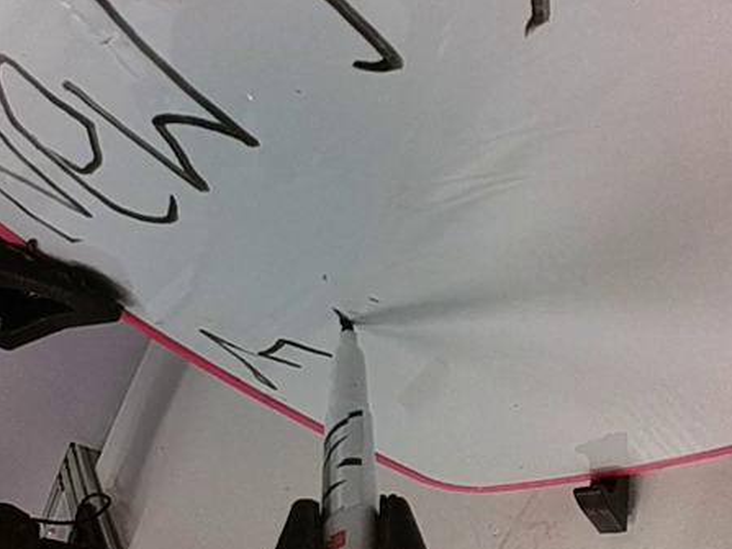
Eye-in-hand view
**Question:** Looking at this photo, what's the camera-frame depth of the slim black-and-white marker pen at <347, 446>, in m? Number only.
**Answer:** 0.106

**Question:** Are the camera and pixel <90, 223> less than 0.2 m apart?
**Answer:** Yes.

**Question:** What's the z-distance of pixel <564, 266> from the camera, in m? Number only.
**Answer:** 0.118

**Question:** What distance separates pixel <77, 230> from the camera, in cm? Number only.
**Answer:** 13.9

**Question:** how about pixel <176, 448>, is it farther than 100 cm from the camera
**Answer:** No.

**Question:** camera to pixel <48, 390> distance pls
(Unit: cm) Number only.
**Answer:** 62.6

